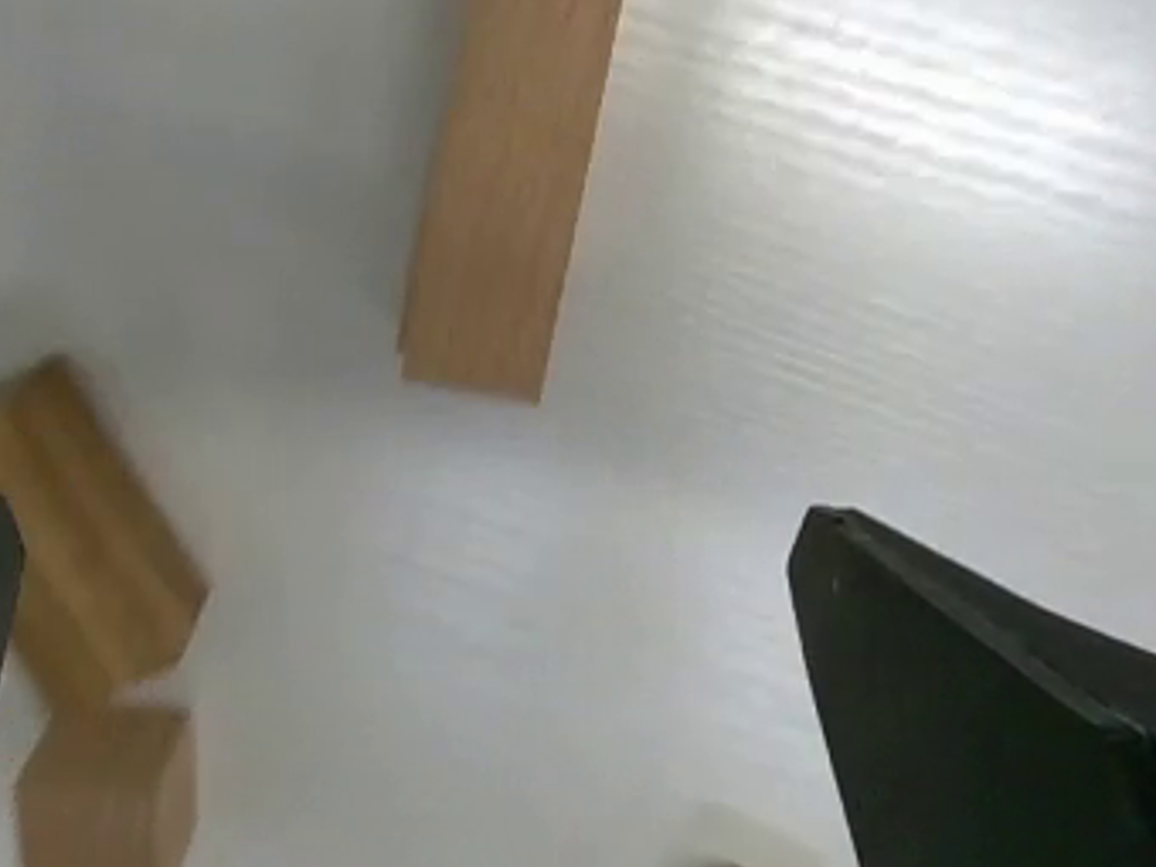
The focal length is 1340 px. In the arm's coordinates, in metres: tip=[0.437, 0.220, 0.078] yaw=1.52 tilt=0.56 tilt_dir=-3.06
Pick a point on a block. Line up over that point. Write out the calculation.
Block: pixel (504, 192)
Where the gripper would land: (435, 336)
Gap right in the picture ≈ 0.011 m
Gap up in the picture ≈ 0.025 m
Picture right, in the arm's axes = (cos(yaw), sin(yaw)) = (cos(1.52), sin(1.52)) = (0.051, 0.999)
Picture up, in the arm's axes = (-sin(yaw), cos(yaw)) = (-0.999, 0.051)
Move = gap right * picture right + gap up * picture up = 0.011 * (0.051, 0.999) + 0.025 * (-0.999, 0.051) = (-0.024, 0.012) m
Target = tip + move = (0.437, 0.220) + (-0.024, 0.012) = (0.413, 0.232) m
Distance to move = sqrt((-0.024)^2 + 0.012^2) = 0.027 m
Lined up already (within 0.02 m)? 0.027 >= 0.02, so no
